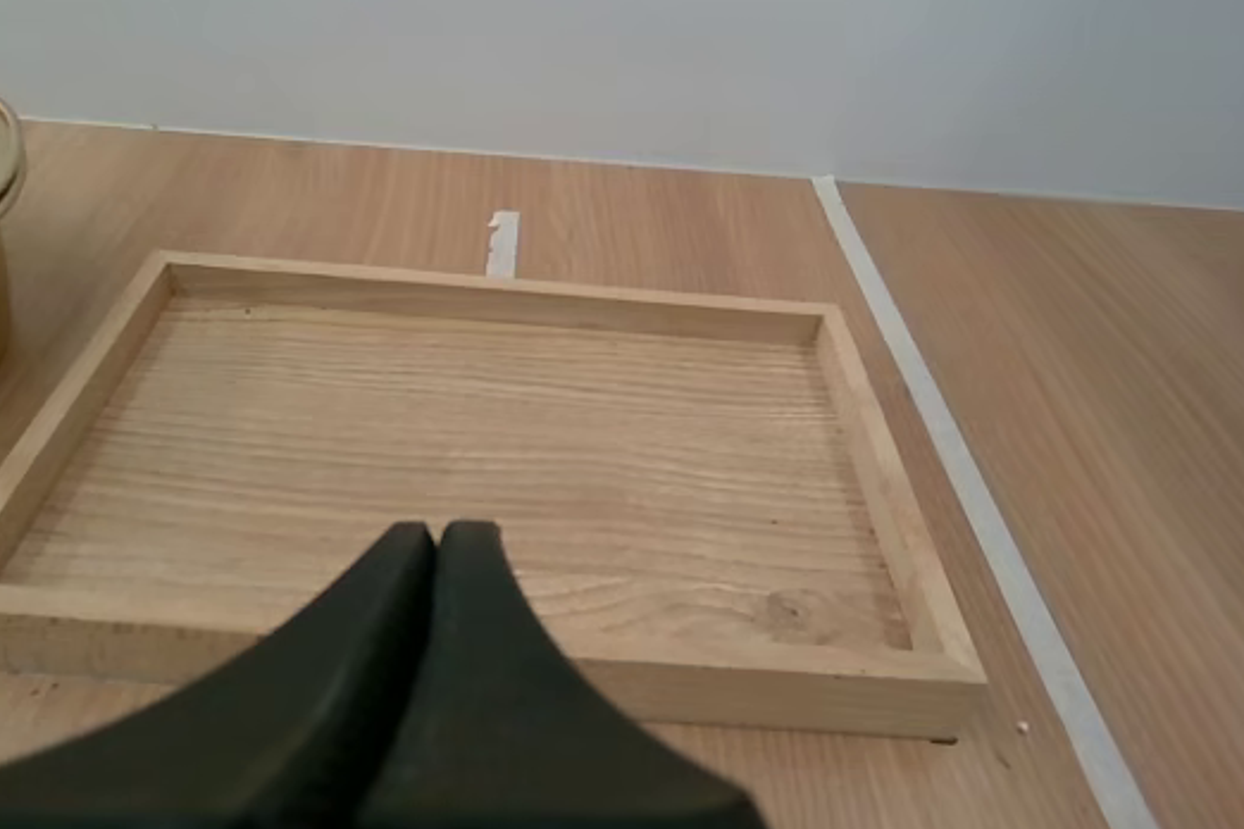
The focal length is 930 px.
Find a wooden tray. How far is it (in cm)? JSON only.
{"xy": [680, 458], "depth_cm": 30.1}
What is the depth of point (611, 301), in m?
0.345
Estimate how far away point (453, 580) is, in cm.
9.9
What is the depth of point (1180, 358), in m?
0.382
